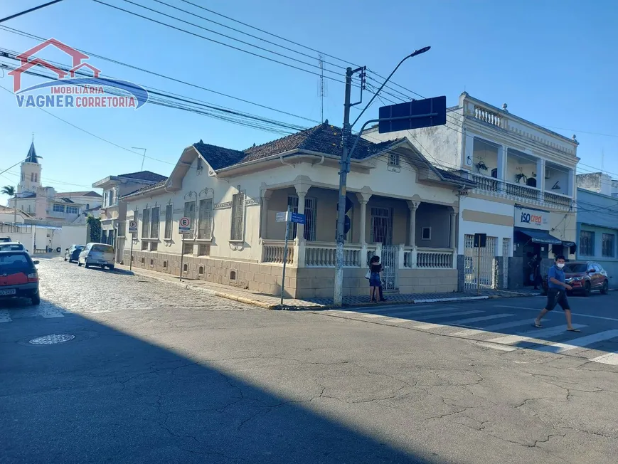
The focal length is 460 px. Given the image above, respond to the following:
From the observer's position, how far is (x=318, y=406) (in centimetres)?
526

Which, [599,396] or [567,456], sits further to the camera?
[599,396]

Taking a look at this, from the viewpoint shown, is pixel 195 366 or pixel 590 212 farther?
pixel 590 212

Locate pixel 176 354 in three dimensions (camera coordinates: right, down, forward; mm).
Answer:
(-2168, 2000, 7553)

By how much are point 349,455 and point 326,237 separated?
53.2 ft

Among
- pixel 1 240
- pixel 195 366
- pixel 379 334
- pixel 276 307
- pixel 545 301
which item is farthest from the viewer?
pixel 1 240

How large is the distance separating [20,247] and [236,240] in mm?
7883

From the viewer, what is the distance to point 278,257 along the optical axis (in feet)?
56.2

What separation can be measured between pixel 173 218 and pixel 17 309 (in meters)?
15.0

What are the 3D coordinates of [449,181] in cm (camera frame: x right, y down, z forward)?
(619, -225, 2049)

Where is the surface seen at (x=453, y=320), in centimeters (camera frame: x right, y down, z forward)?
(386, 237, 1240)

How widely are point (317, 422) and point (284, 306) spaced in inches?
373

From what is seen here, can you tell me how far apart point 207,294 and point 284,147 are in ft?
21.0

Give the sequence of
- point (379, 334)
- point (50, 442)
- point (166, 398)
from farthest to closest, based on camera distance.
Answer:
point (379, 334), point (166, 398), point (50, 442)

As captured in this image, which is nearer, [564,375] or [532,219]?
[564,375]

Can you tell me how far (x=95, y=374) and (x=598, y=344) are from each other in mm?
9548

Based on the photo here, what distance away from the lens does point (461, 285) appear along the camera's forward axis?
21.2 metres

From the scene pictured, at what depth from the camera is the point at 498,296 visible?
2010 cm

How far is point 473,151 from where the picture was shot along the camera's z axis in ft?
85.6

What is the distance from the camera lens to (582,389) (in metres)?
6.38

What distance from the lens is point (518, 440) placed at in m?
4.51

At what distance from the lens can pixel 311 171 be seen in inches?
655

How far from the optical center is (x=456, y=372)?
7.00 meters
